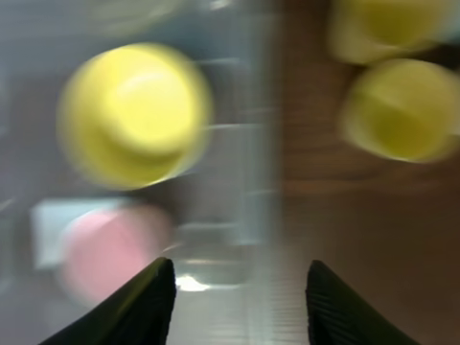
> Determine how far the end effector tips are from the yellow bowl at (136, 103).
(A) 57 cm
(B) 124 cm
(C) 12 cm
(D) 26 cm
(D)
